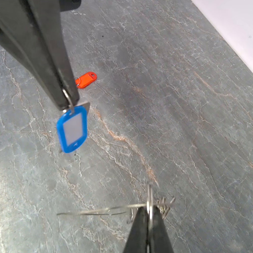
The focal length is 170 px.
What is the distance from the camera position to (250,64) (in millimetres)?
459

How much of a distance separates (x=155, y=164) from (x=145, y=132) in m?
0.059

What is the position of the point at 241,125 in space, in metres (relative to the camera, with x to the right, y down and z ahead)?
(0.259, -0.004, 0.351)

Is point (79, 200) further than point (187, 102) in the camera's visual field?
No

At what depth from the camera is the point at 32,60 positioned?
9.2 centimetres

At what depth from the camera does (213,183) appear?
28.4 centimetres

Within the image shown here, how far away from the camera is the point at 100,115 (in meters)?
0.315

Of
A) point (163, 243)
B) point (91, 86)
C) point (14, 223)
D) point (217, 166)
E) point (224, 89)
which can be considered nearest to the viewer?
point (163, 243)

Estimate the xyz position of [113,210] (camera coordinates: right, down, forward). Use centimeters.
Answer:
(-1.6, 11.2, 24.9)

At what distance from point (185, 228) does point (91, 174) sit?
0.528ft

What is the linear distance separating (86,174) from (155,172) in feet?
0.359

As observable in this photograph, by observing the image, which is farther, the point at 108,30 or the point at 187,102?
the point at 108,30

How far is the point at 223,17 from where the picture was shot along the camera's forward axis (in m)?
0.513

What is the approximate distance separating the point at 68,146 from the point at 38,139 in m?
0.180

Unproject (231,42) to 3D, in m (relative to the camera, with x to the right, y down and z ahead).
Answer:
(0.337, -0.254, 0.495)

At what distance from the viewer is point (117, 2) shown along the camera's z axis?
1.621ft

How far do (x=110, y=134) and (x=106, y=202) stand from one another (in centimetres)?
10.3

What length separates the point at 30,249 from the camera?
22.2cm

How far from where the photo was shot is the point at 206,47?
1.527 feet

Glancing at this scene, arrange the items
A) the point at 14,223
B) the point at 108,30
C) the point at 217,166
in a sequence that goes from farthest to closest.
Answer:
the point at 108,30, the point at 217,166, the point at 14,223

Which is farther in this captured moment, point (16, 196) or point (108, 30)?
point (108, 30)

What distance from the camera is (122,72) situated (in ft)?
1.216

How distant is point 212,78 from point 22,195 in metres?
0.443
